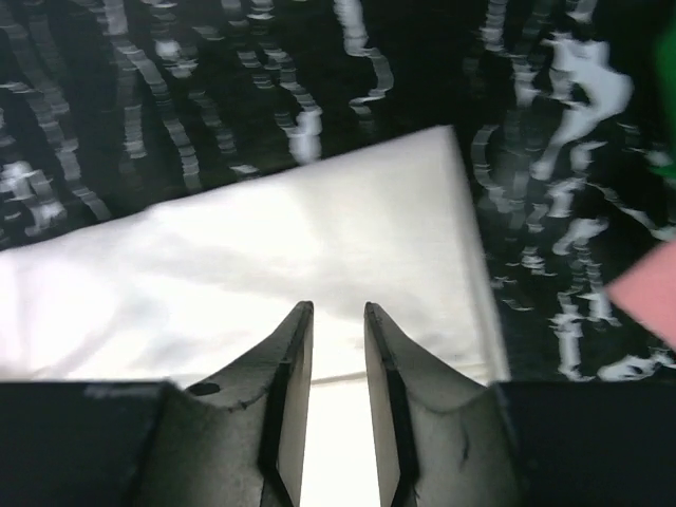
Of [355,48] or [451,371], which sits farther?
[355,48]

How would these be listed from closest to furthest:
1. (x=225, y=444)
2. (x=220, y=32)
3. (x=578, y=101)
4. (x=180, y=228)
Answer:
(x=225, y=444), (x=578, y=101), (x=220, y=32), (x=180, y=228)

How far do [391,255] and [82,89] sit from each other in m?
0.192

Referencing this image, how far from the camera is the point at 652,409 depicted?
0.033 m

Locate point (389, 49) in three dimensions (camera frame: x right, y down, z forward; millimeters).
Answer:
(21, -93, 184)

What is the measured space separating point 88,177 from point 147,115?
2.31 inches

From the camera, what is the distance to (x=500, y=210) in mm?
196

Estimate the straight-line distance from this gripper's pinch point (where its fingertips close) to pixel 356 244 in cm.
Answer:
7.2

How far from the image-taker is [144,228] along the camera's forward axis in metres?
0.242

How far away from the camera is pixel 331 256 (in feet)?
0.721

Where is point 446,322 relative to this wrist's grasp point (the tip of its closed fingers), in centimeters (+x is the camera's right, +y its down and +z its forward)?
(5.6, 1.4, 6.7)

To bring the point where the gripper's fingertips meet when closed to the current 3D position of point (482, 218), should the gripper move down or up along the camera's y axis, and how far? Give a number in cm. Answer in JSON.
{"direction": "up", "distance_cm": 3.9}

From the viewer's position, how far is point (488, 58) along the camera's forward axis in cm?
17.6

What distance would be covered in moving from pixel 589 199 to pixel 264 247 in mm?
161

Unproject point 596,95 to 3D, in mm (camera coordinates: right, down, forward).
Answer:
(106, -68, 171)

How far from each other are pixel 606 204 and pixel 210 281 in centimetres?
20.6

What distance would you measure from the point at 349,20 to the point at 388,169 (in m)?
0.068

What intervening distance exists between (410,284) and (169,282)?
0.143 metres

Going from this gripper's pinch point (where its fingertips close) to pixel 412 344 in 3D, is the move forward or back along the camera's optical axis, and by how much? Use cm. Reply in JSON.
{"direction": "back", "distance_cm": 4.7}

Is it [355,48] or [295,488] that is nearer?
[295,488]

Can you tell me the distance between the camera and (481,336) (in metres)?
0.216

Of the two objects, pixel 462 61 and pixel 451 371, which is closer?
pixel 451 371

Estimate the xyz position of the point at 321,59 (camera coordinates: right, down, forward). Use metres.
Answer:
(-0.010, -0.093, 0.192)

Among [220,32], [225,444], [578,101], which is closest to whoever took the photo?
[225,444]

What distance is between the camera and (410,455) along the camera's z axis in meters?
0.058

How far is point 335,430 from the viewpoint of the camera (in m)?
0.261

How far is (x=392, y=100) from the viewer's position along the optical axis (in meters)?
0.191
